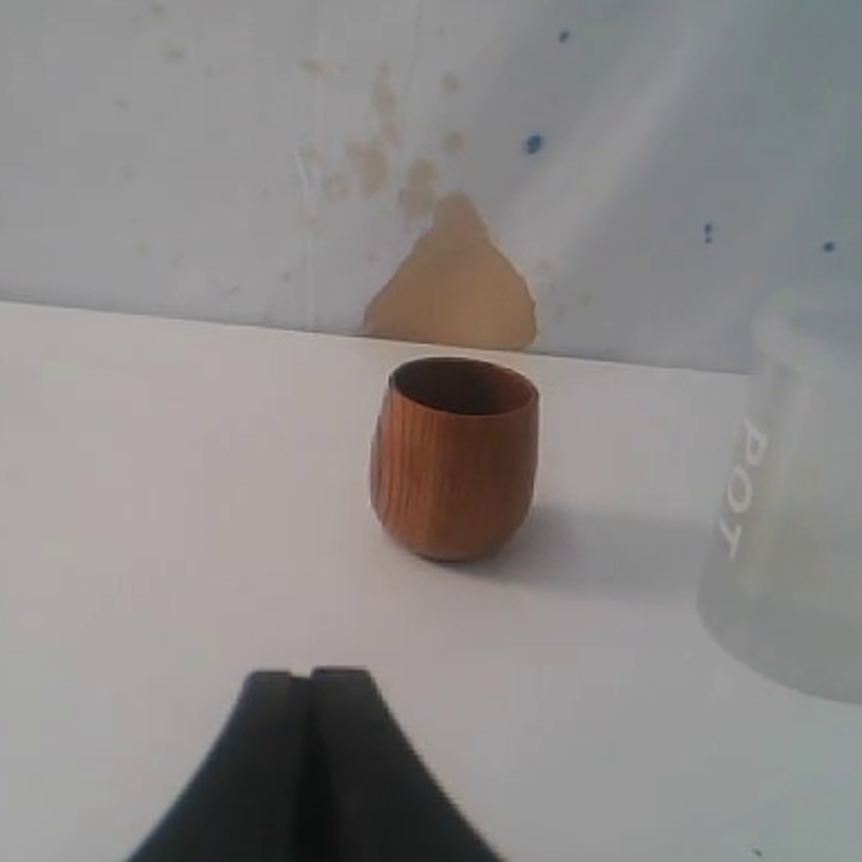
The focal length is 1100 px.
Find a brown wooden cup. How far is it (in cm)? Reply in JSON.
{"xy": [458, 425], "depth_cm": 46.0}
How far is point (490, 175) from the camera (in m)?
0.650
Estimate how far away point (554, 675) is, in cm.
42.4
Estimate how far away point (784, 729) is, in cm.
40.9
